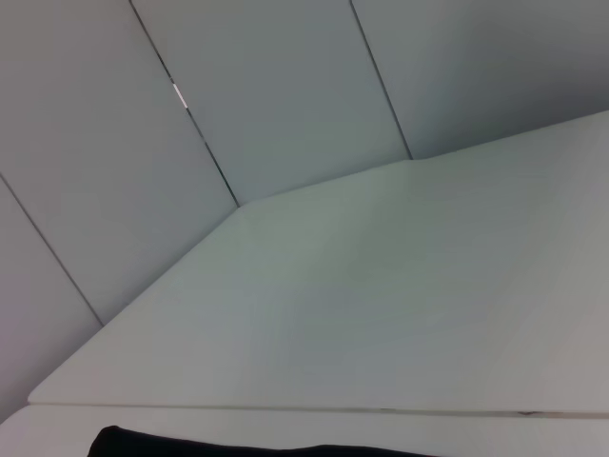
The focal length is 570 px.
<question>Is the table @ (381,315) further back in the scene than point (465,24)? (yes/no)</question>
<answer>no</answer>
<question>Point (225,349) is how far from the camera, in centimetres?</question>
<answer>68cm</answer>
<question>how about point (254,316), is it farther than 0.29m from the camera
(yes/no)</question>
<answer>yes</answer>
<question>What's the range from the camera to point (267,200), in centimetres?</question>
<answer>119cm</answer>
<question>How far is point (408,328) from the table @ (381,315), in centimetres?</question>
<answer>5cm</answer>
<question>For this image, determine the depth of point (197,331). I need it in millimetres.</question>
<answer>759mm</answer>
